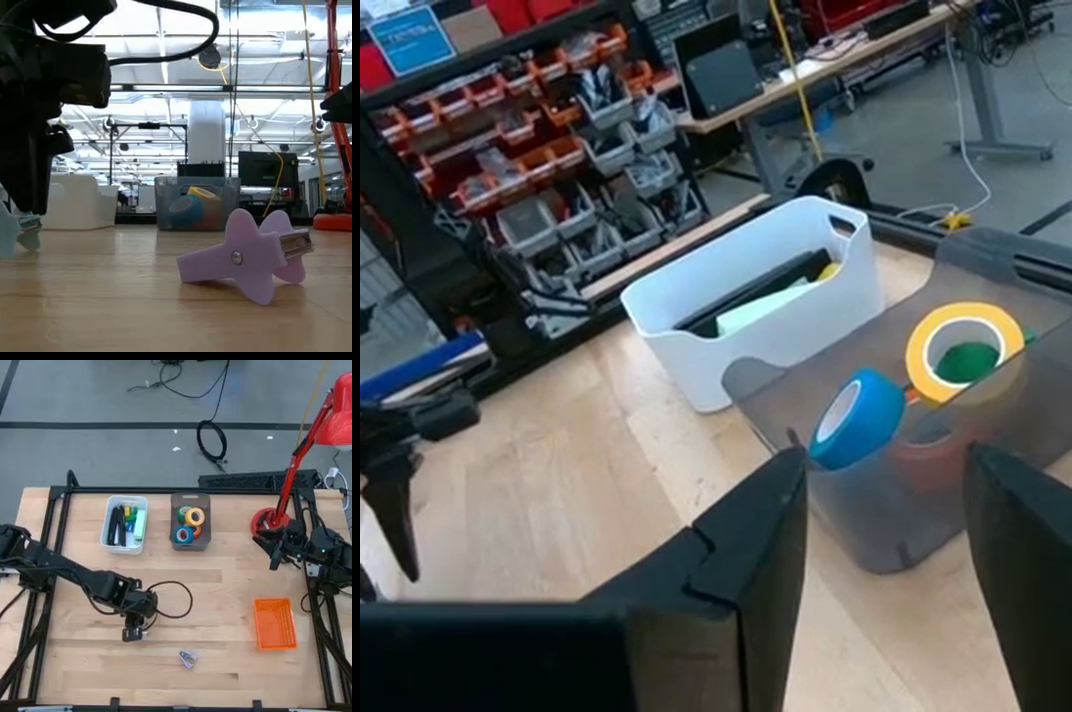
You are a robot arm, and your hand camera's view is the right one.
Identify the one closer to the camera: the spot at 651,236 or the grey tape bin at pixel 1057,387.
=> The grey tape bin at pixel 1057,387.
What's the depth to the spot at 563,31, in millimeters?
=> Around 2135 millimeters.
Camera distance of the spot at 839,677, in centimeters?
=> Around 27.6 centimeters.
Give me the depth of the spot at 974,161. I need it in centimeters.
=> Around 307.1 centimeters.
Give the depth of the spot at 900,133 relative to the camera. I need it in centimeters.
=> Around 392.2 centimeters.
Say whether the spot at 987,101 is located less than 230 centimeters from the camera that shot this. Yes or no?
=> No.
